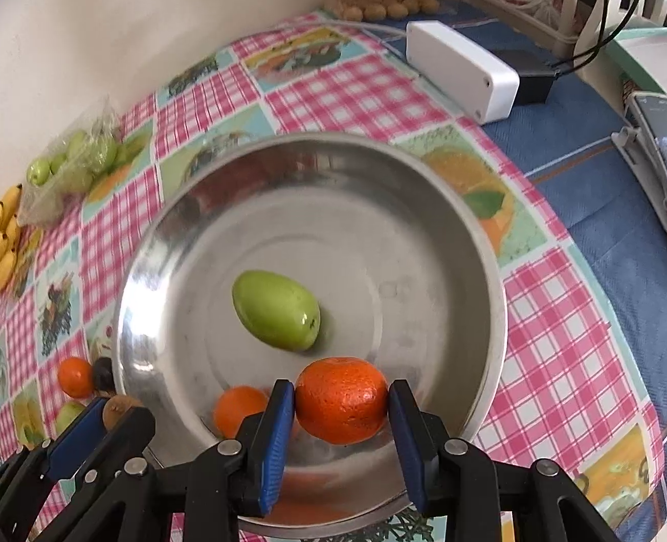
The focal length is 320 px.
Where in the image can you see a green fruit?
[275,309]

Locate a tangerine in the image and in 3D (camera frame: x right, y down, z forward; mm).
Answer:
[237,409], at (-48, 67, 139)

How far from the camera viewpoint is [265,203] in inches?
8.45

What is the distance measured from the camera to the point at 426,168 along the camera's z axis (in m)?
0.163

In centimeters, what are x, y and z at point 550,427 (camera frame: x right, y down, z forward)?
(12.1, 8.2, 12.7)

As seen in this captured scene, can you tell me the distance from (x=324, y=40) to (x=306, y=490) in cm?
42.0

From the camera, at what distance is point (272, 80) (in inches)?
10.89

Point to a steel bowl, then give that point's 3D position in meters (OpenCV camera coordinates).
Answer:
[442, 243], at (0.059, -0.016, 0.164)

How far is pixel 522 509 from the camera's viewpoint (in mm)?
55

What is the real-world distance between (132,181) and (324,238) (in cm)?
23.2

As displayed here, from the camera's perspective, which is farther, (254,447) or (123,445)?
(123,445)

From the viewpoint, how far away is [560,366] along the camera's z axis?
0.452 feet

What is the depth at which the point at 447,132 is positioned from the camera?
212 mm

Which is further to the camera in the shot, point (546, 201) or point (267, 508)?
point (546, 201)

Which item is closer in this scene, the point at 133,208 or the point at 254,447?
the point at 254,447

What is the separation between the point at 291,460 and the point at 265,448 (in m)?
0.098

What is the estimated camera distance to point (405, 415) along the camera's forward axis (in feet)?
0.296

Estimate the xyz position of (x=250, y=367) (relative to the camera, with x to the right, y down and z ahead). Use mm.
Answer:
(-50, 58, 179)

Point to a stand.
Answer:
(651,177)

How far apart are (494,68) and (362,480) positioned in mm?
277

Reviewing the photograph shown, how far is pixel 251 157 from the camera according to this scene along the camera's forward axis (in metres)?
0.200
